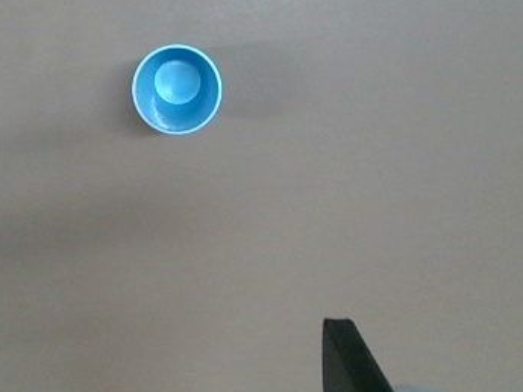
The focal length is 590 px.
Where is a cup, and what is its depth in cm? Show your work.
Position in the image: (178, 91)
Edges: (177, 44), (177, 133)
Apparent span = 133 - 44 = 89 px
Actual span ≈ 8.6 cm
Depth = focal length · actual span / apparent span = 590 · 8.6 / 89 = 57.0 cm
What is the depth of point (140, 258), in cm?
64.0
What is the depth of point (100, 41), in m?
0.609
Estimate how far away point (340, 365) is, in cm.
12.9
